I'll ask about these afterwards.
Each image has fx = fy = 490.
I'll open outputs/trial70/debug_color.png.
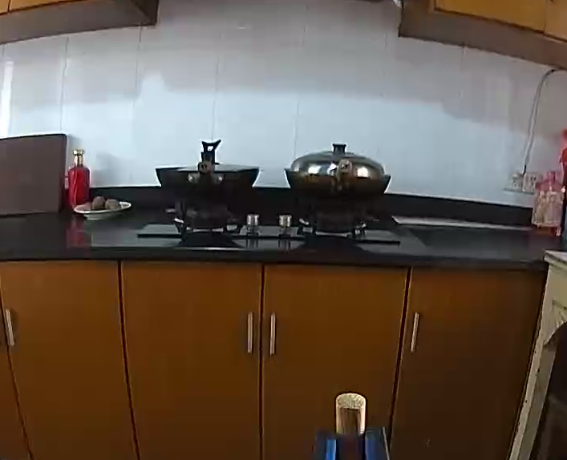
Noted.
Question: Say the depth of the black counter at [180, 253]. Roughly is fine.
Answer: Around 119 cm.

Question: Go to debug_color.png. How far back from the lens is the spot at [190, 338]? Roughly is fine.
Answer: Around 122 cm.

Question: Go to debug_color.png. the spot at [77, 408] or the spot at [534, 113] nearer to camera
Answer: The spot at [77, 408].

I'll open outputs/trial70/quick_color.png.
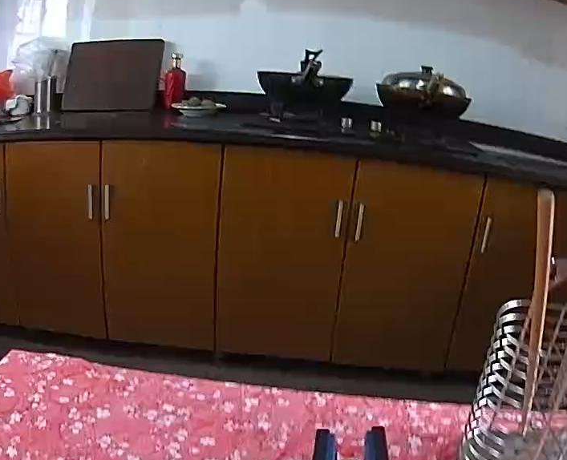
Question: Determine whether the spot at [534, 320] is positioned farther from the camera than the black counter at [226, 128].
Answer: No.

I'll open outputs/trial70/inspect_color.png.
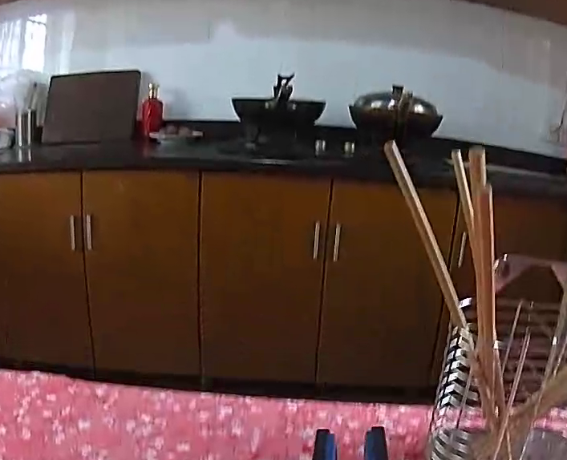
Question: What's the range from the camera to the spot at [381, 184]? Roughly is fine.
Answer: Around 135 cm.

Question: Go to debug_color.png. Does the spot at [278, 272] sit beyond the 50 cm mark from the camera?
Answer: Yes.

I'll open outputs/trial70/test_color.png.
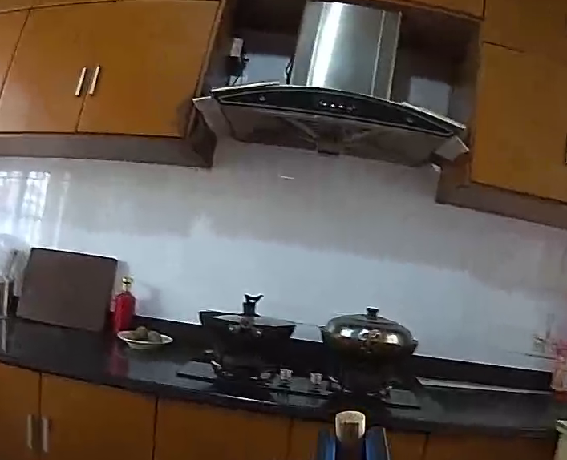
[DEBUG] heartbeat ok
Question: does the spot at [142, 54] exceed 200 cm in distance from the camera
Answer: No.

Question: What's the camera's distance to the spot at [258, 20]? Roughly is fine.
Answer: Around 184 cm.

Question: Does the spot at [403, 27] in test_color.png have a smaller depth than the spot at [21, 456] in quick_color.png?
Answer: No.

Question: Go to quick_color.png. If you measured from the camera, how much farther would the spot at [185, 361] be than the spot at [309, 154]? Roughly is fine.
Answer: Around 21 cm.

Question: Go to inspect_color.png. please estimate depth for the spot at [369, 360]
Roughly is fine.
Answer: Around 148 cm.

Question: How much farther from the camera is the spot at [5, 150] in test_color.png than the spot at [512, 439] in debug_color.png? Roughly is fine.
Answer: 51 cm.

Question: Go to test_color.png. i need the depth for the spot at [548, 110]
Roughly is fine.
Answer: Around 146 cm.

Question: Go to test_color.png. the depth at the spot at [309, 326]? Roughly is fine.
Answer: Around 176 cm.

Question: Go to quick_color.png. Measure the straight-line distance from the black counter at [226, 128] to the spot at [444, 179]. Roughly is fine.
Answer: Around 62 cm.

